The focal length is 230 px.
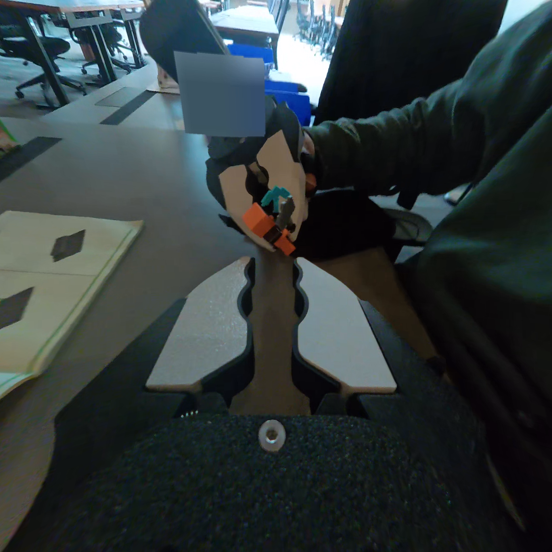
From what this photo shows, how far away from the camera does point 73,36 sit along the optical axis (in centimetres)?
320.0

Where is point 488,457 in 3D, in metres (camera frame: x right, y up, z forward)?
(0.162, -0.139, 0.177)

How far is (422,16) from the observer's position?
63.2cm

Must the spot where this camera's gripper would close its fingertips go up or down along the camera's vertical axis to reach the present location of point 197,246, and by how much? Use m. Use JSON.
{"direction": "up", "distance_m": 0.029}

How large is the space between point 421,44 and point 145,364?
102.0 cm

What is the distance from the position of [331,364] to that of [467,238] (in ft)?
0.822

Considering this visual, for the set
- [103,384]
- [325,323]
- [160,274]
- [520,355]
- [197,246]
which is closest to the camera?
[103,384]

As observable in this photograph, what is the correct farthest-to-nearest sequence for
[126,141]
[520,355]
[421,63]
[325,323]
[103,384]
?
[421,63] > [126,141] > [520,355] > [325,323] > [103,384]

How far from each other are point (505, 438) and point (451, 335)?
7.9cm

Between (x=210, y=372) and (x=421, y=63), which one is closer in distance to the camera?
(x=210, y=372)

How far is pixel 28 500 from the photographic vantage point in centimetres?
14.1

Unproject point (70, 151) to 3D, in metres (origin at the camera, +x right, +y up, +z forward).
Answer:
(-0.385, 0.234, 0.434)

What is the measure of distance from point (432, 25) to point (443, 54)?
0.082m

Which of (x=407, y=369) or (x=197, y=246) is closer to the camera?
(x=407, y=369)

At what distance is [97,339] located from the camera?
8.23 inches

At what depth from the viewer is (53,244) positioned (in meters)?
0.275

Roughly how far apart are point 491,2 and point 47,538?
116.4 cm

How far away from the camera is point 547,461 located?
152mm

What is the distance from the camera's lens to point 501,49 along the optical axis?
0.241 meters

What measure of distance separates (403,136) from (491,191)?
0.145 m

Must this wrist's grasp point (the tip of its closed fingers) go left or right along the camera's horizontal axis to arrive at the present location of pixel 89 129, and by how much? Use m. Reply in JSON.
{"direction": "left", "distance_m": 0.406}

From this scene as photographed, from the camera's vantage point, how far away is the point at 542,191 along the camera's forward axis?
0.185 meters

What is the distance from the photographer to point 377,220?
0.339 m

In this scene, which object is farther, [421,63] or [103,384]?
[421,63]

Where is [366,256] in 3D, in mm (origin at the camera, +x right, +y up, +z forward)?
(123, 26, 315)

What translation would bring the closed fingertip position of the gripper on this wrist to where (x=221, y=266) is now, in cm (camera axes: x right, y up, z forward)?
(-6.4, 0.3, 13.7)

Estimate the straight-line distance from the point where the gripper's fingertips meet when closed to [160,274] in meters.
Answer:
0.177
